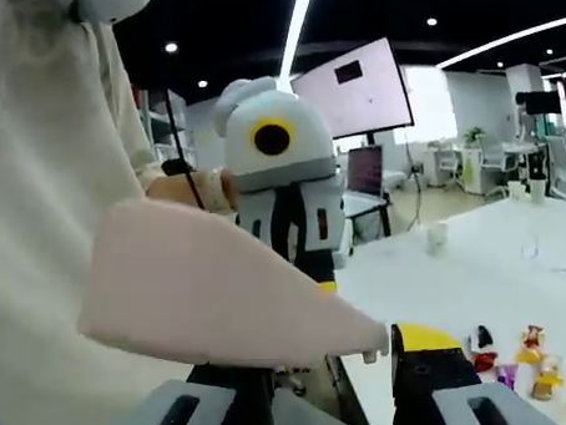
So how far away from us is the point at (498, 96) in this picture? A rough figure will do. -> 419 centimetres
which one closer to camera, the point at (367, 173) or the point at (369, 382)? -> The point at (369, 382)
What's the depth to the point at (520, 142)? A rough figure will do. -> 270 centimetres
